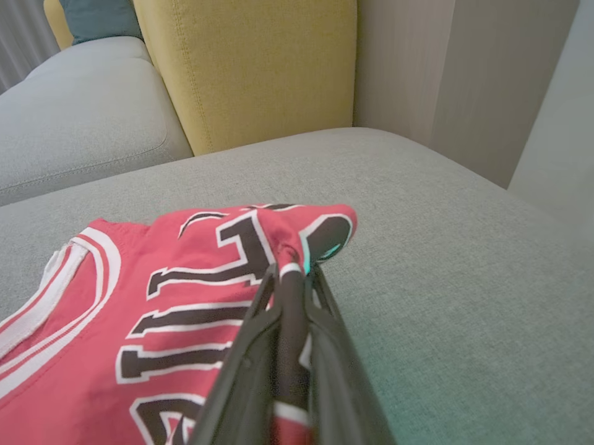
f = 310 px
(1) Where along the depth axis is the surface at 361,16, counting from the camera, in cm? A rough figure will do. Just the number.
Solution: 52
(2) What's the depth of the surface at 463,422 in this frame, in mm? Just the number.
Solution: 141
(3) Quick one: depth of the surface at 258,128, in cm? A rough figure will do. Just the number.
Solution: 53
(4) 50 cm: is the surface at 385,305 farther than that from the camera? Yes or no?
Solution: no
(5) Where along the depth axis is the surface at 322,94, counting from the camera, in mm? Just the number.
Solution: 552
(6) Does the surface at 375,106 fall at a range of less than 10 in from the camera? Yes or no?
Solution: no
